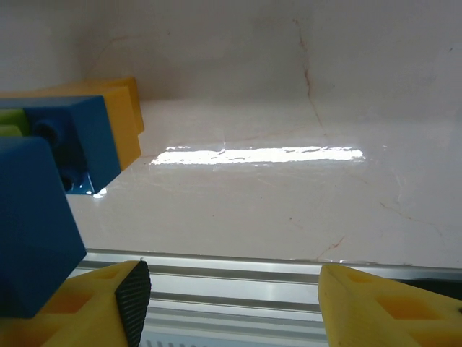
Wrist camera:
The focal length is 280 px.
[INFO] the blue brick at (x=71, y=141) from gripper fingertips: 73 millimeters
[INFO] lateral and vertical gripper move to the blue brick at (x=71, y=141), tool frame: left: 58 millimeters, up: 38 millimeters
